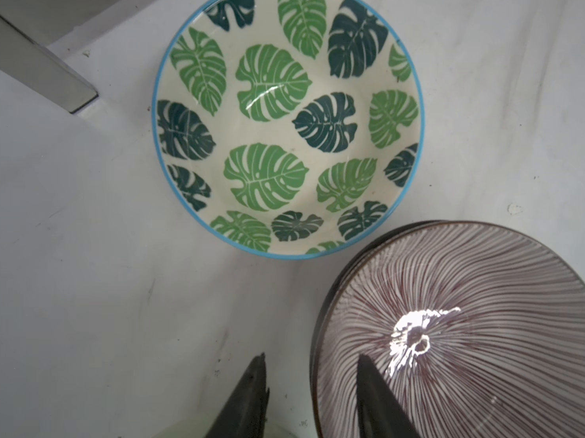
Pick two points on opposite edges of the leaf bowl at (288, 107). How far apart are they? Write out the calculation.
Real size ~ 12.2 cm
Opposite edges: (153, 125), (423, 125)
Apparent size = 423 - 153 = 270 px
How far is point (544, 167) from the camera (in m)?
0.186
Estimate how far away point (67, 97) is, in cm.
15.8
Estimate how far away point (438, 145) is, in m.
0.183
